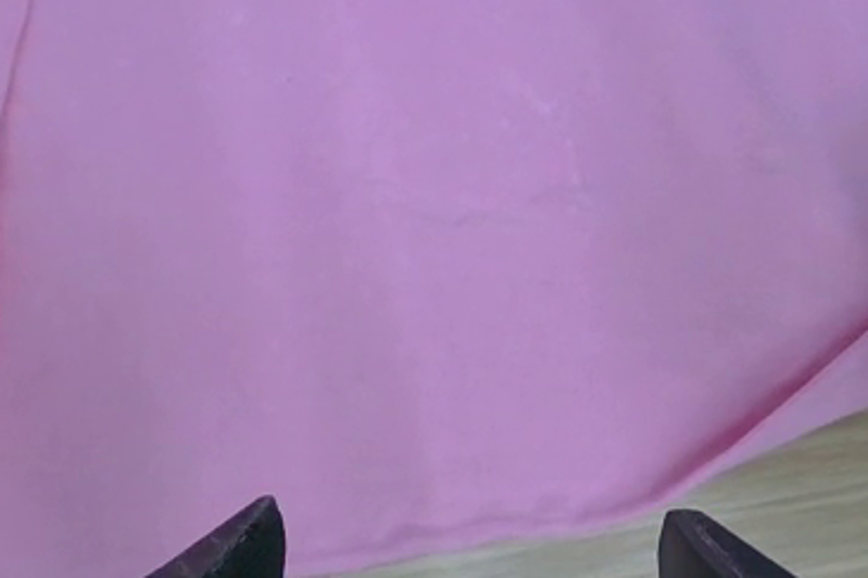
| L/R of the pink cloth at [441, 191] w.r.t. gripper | left |
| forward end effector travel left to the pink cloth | 7.6 inches |
